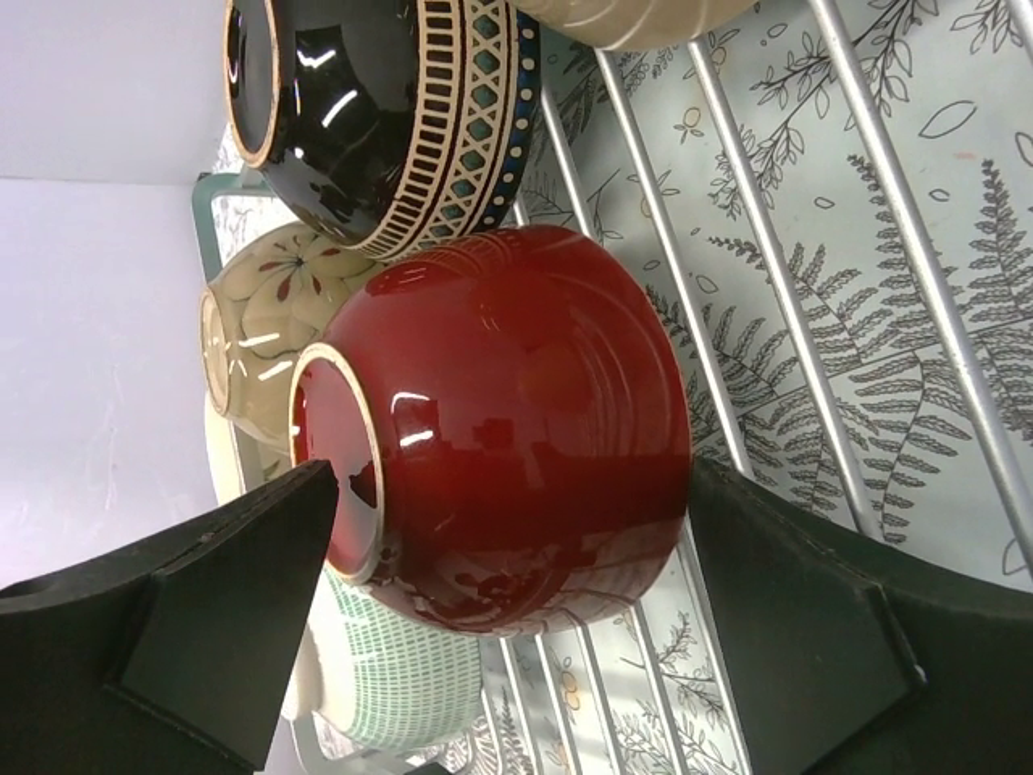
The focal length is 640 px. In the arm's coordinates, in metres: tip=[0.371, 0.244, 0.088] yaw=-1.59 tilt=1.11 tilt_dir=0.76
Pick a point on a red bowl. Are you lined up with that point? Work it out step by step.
Red bowl: at (489, 396)
Where the gripper would land if it went straight down: (511, 476)
Error right in the picture ~ 0.010 m (measured in the arm's xy plane; from this camera angle, the point appears left of the landing spot)
Error up in the picture ~ 0.021 m
Picture right, in the arm's axes = (cos(yaw), sin(yaw)) = (cos(-1.59), sin(-1.59)) = (-0.019, -1.000)
Picture up, in the arm's axes = (-sin(yaw), cos(yaw)) = (1.000, -0.019)
Move = error right * picture right + error up * picture up = 0.010 * (-0.019, -1.000) + 0.021 * (1.000, -0.019) = (0.021, -0.010) m
New position = tip + move = (0.371, 0.244) + (0.021, -0.010) = (0.392, 0.234) m
Distance to move = sqrt(0.021**2 + (-0.010)**2) = 0.023 m
Lined up (within 0.02 m)? 0.023 >= 0.02, so no
